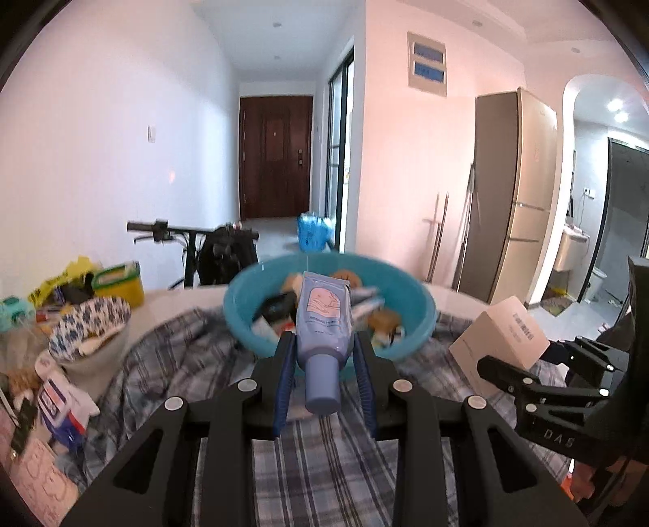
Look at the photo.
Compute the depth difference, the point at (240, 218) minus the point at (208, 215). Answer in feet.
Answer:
Roughly 5.8 feet.
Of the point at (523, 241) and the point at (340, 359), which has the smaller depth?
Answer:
The point at (340, 359).
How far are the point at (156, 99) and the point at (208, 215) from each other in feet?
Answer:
Roughly 4.7 feet.
